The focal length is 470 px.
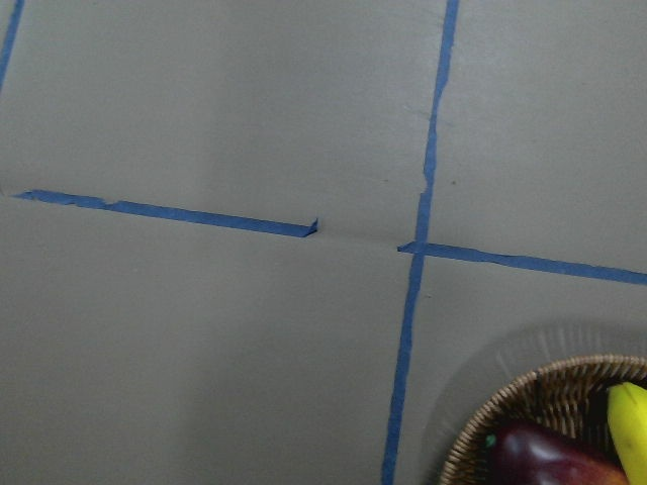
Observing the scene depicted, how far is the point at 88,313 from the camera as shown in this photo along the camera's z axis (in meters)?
0.386

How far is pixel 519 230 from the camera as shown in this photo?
1.222 feet

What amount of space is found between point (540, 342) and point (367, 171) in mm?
190

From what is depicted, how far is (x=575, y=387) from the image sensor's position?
32.7 centimetres

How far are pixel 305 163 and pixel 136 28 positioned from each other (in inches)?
8.01

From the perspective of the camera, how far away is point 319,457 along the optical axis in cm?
35.6

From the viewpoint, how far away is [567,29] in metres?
0.397

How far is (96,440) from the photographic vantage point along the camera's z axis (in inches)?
14.55

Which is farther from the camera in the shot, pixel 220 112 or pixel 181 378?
pixel 220 112

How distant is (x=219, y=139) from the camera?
15.85 inches

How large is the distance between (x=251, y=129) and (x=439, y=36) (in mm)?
181

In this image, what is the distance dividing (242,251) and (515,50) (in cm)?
28.7

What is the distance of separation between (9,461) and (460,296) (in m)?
0.383

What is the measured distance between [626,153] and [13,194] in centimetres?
51.7

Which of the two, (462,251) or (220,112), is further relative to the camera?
(220,112)

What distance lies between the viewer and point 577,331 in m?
0.357

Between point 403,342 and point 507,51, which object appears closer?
point 403,342

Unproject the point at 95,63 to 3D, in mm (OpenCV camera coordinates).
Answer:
(-208, -161, 422)

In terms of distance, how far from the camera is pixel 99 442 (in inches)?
14.53

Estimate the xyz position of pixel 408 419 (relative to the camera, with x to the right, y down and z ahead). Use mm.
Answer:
(64, 136, 355)

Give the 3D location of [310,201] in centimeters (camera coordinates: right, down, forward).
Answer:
(-1.2, -3.3, 38.8)
